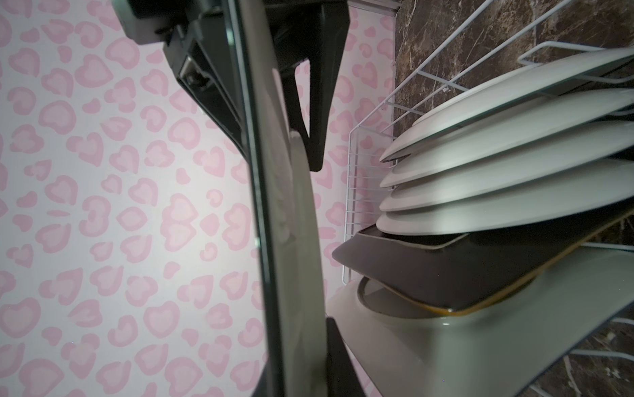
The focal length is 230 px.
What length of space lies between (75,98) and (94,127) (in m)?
0.076

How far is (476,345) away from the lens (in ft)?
0.460

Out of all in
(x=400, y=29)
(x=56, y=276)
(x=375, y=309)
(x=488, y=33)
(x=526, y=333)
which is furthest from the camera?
(x=400, y=29)

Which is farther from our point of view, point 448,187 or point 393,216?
point 393,216

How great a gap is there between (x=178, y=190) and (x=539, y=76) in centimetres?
58.9

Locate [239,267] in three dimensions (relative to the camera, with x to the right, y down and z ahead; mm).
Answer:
(-181, 149, 517)

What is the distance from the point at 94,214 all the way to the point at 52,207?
8.4 centimetres

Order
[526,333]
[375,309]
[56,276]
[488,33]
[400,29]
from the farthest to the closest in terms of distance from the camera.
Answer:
[400,29] → [56,276] → [488,33] → [375,309] → [526,333]

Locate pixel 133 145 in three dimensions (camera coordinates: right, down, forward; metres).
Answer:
(-0.424, -0.113, 0.504)

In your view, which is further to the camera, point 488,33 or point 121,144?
point 121,144

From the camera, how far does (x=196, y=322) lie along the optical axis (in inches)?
19.21

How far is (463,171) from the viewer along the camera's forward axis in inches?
6.49

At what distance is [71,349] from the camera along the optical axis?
1.439 ft

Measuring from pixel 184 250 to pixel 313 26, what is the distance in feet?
1.731

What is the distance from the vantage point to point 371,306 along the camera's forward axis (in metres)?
0.211

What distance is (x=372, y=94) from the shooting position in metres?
0.628

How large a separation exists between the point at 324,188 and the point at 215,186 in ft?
0.856

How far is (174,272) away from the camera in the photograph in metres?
0.492

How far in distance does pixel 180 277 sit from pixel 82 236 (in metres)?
0.222

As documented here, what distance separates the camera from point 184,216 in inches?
19.99

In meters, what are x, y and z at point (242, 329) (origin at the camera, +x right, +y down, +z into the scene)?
(-0.168, 0.276, 0.503)

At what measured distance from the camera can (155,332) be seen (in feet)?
1.545

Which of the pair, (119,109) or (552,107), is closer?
(552,107)
